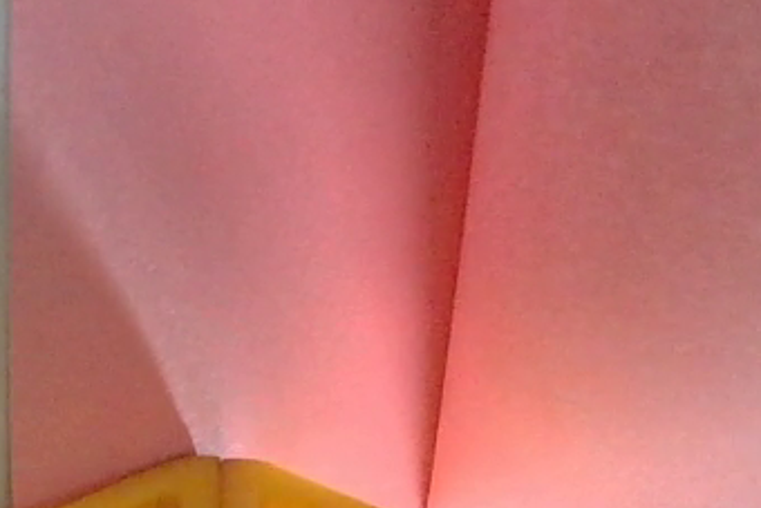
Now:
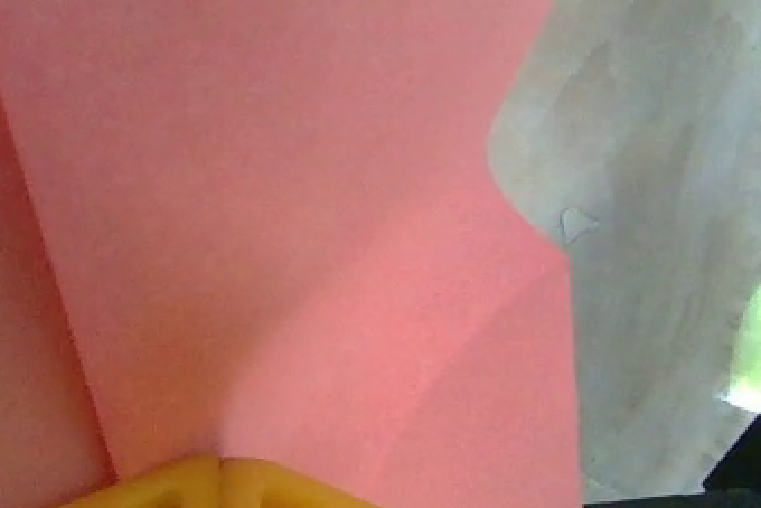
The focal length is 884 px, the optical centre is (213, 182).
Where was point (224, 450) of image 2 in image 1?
moved
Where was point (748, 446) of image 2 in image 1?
moved
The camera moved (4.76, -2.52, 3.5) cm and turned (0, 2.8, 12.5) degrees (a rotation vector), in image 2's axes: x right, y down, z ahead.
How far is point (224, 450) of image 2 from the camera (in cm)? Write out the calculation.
Match in image 1: it moved, so can't triangulate
Depth by eye ≈ 9.4 cm
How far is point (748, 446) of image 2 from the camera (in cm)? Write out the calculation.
Match in image 1: it moved, so can't triangulate
Depth by eye ≈ 15.7 cm
